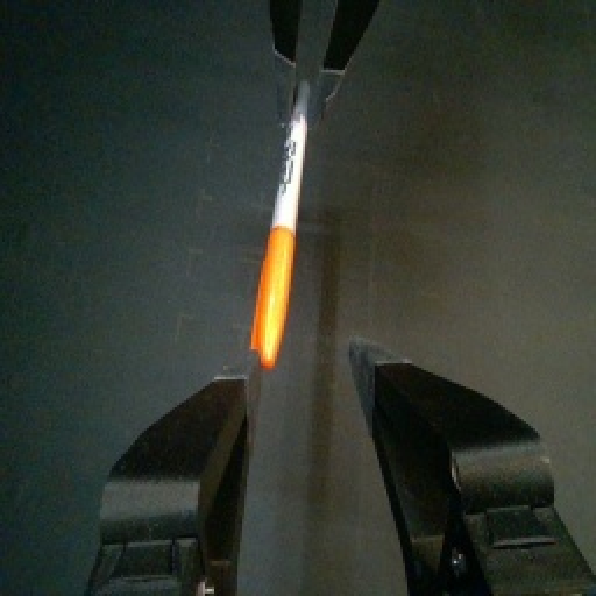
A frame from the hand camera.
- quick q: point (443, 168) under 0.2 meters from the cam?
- no
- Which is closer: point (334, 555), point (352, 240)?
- point (334, 555)
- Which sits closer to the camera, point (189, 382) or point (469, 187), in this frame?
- point (189, 382)
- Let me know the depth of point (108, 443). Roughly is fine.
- about 0.25 meters
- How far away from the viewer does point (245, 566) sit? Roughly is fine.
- about 0.23 meters
